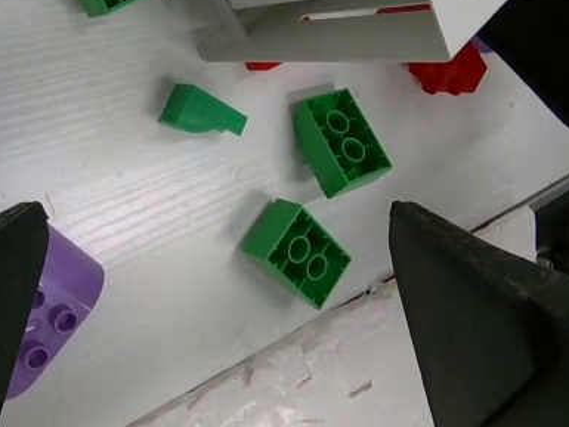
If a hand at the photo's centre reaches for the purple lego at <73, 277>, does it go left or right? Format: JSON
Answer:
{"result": "left"}
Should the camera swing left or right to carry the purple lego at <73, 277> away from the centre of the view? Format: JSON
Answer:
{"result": "right"}
